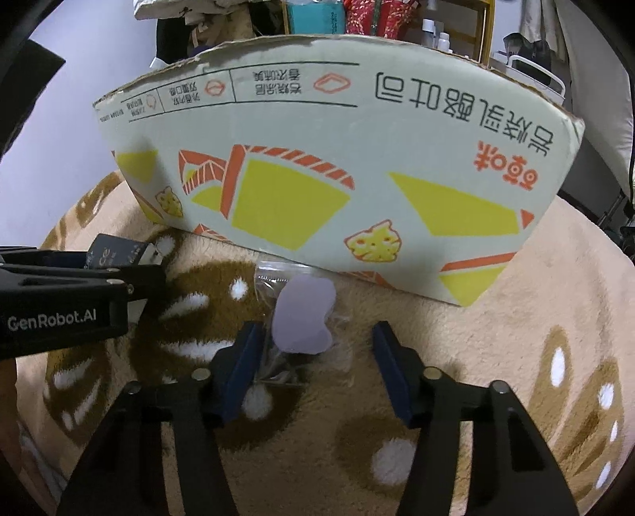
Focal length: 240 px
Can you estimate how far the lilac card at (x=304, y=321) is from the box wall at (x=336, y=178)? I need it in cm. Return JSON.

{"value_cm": 6.2}

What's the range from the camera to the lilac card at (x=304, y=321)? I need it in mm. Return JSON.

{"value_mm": 107}

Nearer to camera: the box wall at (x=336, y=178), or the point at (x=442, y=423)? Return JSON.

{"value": "point at (x=442, y=423)"}

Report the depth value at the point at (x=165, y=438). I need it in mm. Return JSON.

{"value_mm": 89}

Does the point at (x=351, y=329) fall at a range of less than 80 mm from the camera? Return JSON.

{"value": false}

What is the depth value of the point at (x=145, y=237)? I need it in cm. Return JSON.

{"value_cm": 15.9}

